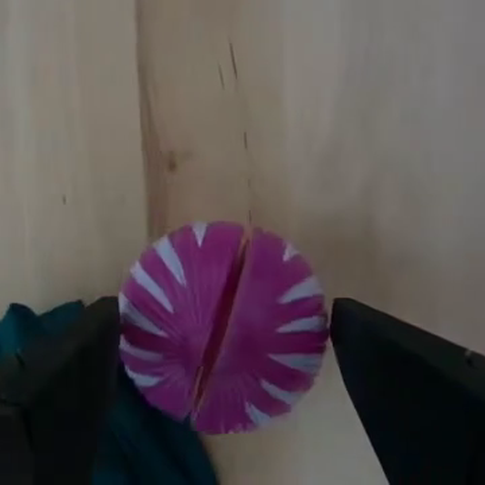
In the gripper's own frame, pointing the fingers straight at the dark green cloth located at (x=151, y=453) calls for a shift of 2 cm to the left and 5 cm down.
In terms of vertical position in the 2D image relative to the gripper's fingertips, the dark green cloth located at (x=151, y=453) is further down.
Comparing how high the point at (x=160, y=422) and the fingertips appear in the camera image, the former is lower.
